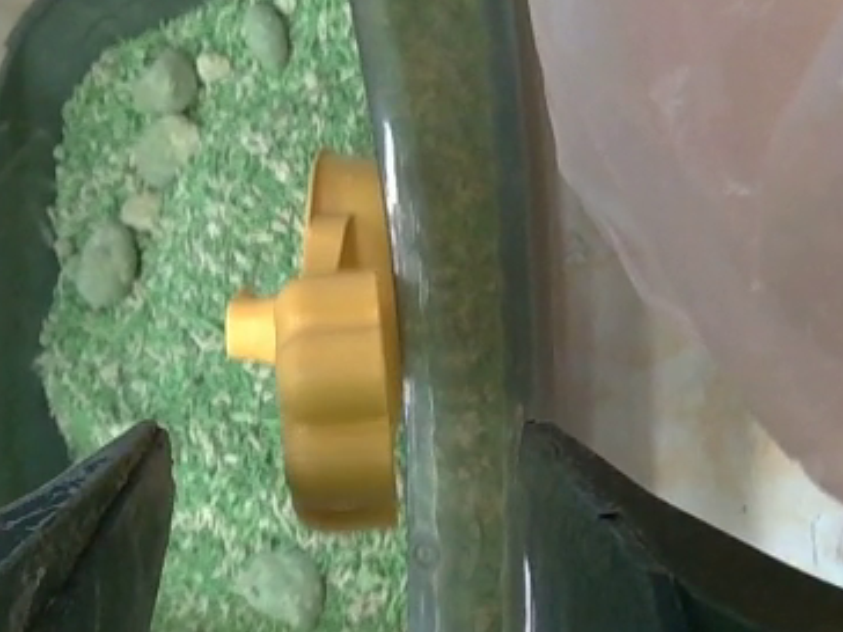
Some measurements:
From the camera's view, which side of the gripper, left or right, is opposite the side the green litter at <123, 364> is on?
right

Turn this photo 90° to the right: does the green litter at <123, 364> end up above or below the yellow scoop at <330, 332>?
above

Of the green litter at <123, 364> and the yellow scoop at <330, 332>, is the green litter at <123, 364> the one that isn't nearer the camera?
yes

